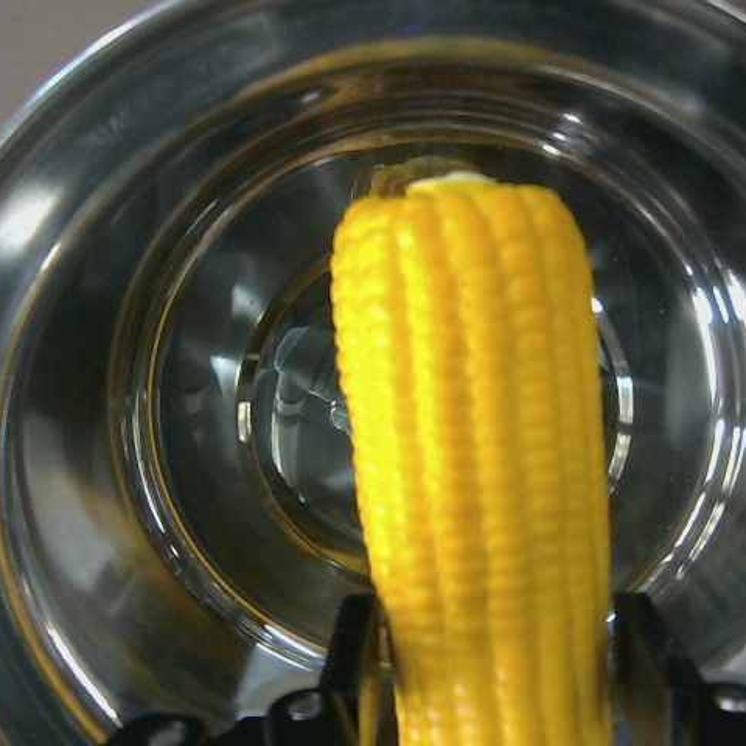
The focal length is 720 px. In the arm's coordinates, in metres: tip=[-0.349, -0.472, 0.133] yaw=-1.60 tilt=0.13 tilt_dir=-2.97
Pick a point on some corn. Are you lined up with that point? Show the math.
Corn: at (462, 278)
Where the gripper would land: (493, 633)
Offset right in the picture ≈ -0.007 m
Offset up in the picture ≈ 0.080 m
Picture right, in the arm's axes = (cos(yaw), sin(yaw)) = (cos(-1.60), sin(-1.60)) = (-0.029, -1.000)
Picture up, in the arm's axes = (-sin(yaw), cos(yaw)) = (1.000, -0.029)
Move = offset right × picture right + offset up × picture up = -0.007 × (-0.029, -1.000) + 0.080 × (1.000, -0.029) = (0.080, 0.005) m
Goal = tip + move = (-0.349, -0.472) + (0.080, 0.005) = (-0.269, -0.467) m
Distance to move = √(0.080² + 0.005²) = 0.080 m
Lined up (within 0.02 m)? 0.080 ≥ 0.02, so no
